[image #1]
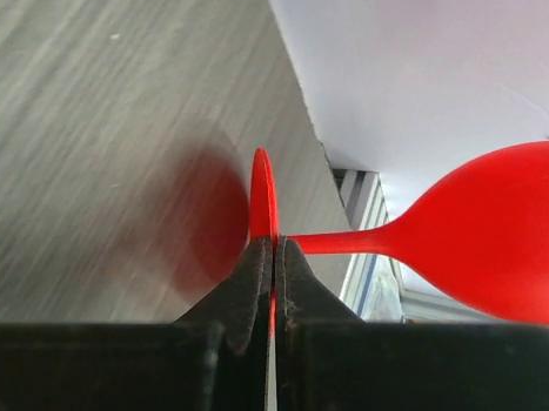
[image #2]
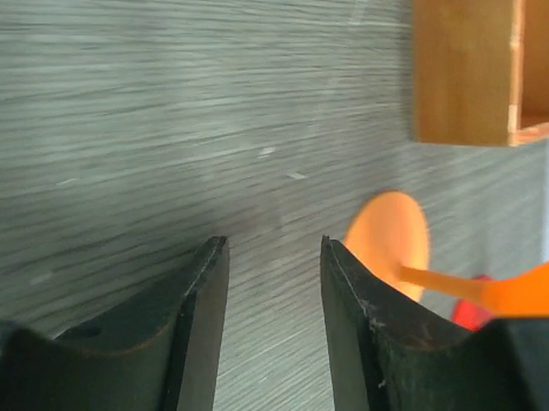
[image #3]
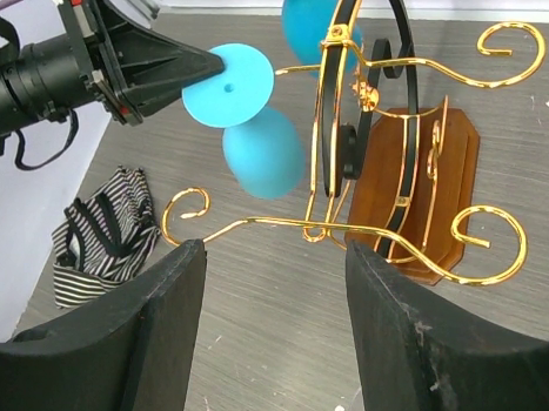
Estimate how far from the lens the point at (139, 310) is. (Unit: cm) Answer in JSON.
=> {"result_cm": 8.8}
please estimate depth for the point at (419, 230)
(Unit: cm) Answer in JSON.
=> {"result_cm": 52.3}
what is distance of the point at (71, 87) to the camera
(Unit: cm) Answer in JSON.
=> {"result_cm": 35.4}
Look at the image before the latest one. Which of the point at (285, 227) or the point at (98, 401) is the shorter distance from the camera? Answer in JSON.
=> {"result": "point at (98, 401)"}
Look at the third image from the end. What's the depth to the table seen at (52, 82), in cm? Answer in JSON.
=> {"result_cm": 11.2}
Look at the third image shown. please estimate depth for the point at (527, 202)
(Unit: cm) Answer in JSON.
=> {"result_cm": 49.6}
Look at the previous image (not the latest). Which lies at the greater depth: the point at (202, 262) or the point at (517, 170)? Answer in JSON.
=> {"result": "point at (517, 170)"}
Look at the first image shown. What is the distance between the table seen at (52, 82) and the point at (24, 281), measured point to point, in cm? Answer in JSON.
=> {"result_cm": 4.9}
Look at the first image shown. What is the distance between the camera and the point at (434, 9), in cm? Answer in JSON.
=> {"result_cm": 24.6}
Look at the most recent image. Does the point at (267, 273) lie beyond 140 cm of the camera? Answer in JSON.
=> {"result": false}
